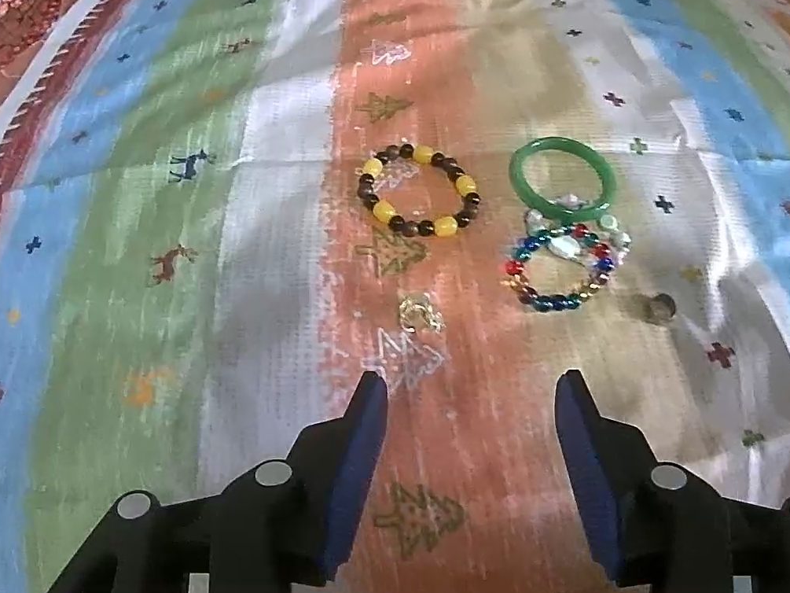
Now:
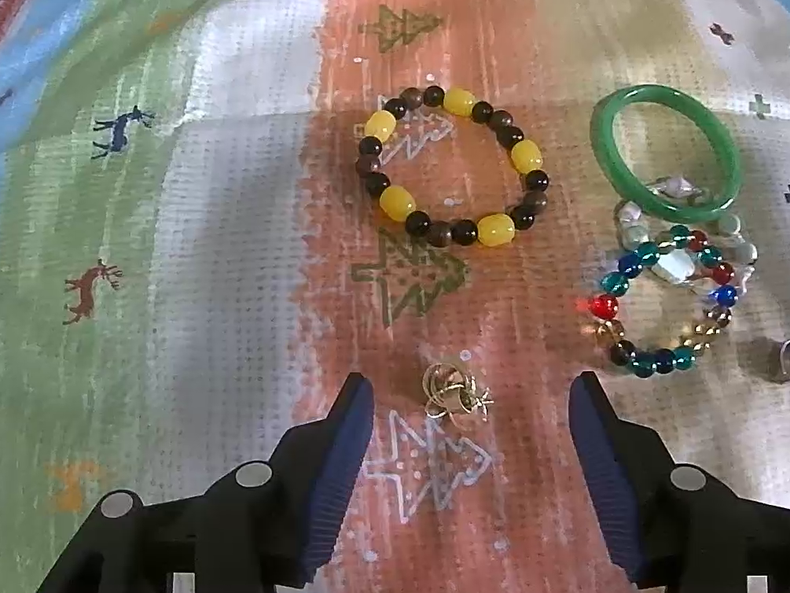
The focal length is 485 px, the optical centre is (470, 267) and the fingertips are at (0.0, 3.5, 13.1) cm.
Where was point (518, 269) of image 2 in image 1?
[459, 248]
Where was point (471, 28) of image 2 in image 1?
[431, 107]
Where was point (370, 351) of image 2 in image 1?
[366, 292]
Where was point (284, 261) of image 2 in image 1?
[313, 243]
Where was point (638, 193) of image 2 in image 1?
[540, 204]
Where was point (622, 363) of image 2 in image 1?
[528, 303]
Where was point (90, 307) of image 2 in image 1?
[170, 274]
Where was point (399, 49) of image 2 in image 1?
[383, 121]
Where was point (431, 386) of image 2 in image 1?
[405, 314]
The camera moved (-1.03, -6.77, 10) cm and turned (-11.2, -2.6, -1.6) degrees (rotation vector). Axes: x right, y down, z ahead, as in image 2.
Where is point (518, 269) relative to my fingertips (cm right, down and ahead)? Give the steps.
In image 1: (459, 248)
Lens distortion: small
Corrected for the turn = (459, 248) rotated by (11.2, 2.6, 1.6) degrees = (483, 151)
Shift in y = 151 - 269 = -118 px
Pixels from centre = 151 - 267 = -116 px
Depth = (focal length * move down - pixels from centre * move ahead) / shift = (485 * (-6.77) - (-116) * 10) / (-118) = (-3283.45 - (-1160)) / (-118) = -2123.45 / (-118) = 18.0 cm
Right of the camera = (x - centre x) * depth / focal length = (518 - 470) * 18.0 / 485 = 1.8 cm
Down from the camera = (y - centre y) * depth / focal length = (269 - 267) * 18.0 / 485 = 0.1 cm
From the fingertips = (right, down, depth) - fingertips = (1.8, 0.1, 18.0) - (0.0, 3.5, 13.1) = (1.8, -3.4, 4.9) cm
Between the fingers? no
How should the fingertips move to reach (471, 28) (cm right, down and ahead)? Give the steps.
In image 1: (431, 107)
Lens distortion: too large to triangulate
Estimated depth ≈ 22.6 cm
Right of the camera ≈ 0.0 cm
Down from the camera ≈ -12.2 cm
From the fingertips = (right, down, depth) - fingertips = (0.0, -12.2, 22.6) - (0.0, 3.5, 13.1) = (0.0, -15.7, 9.5) cm
Between the fingers? no
